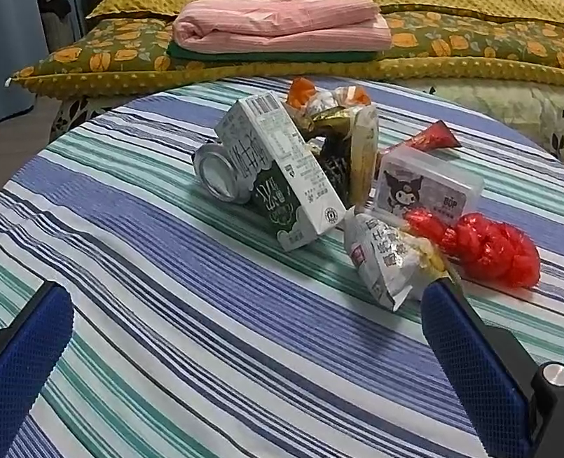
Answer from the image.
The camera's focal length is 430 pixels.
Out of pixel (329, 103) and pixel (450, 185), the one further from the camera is pixel (329, 103).
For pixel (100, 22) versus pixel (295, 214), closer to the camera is pixel (295, 214).
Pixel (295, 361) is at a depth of 27.3 centimetres.
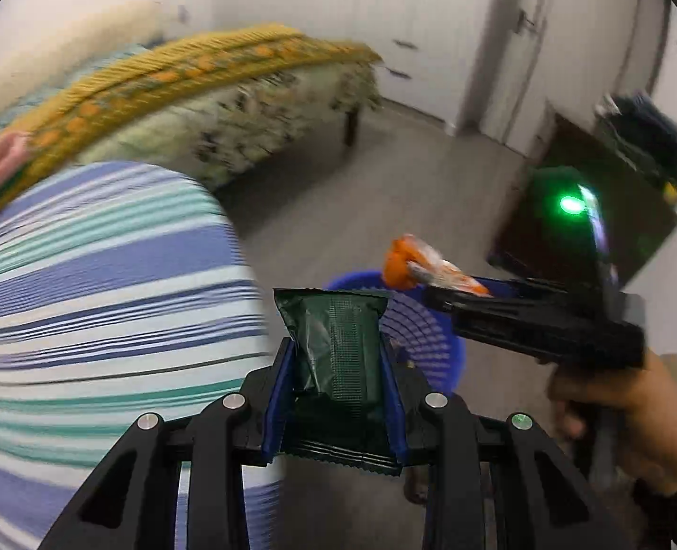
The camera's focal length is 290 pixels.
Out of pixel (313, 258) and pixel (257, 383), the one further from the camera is pixel (313, 258).
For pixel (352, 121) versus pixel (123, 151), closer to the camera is pixel (123, 151).
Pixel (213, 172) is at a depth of 66.0 centimetres.
